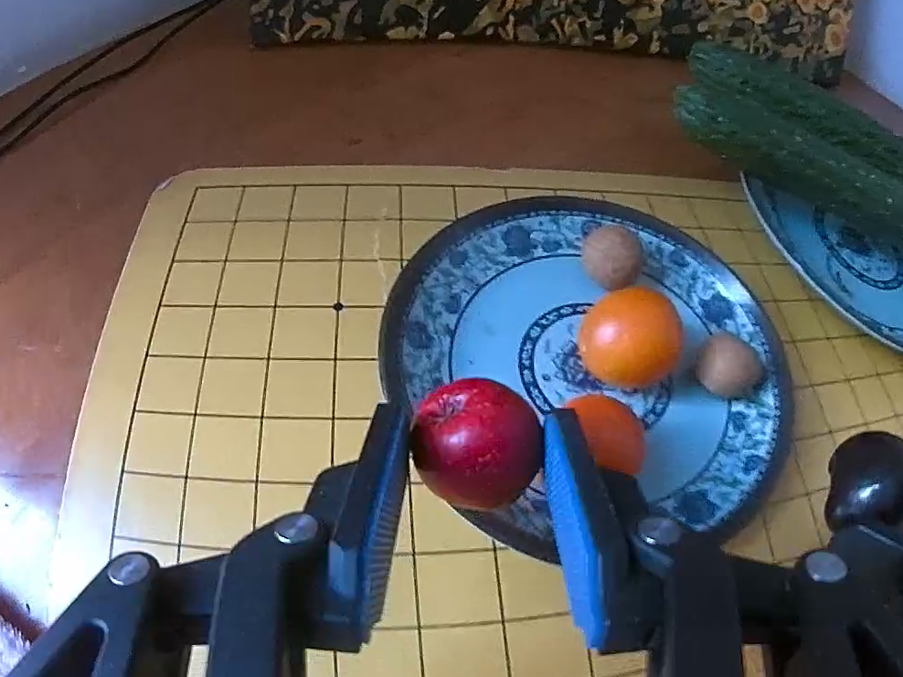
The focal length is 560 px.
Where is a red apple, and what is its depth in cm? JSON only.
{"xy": [476, 443], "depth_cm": 11.4}
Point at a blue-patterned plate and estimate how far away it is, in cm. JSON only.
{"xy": [430, 295], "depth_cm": 19.6}
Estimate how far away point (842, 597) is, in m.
0.056
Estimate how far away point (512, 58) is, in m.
0.345
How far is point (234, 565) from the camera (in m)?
0.068
